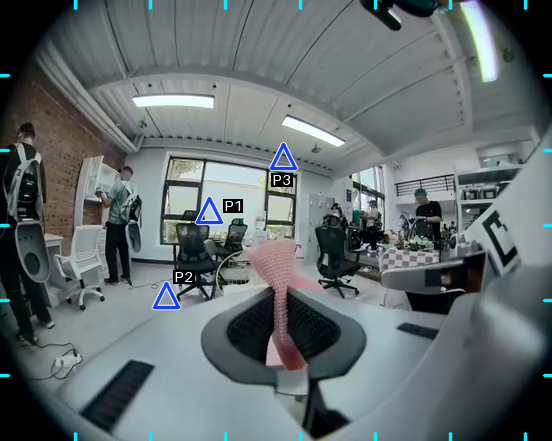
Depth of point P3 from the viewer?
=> roughly 3.29 m
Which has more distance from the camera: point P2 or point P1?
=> point P1
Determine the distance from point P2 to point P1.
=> roughly 2.10 m
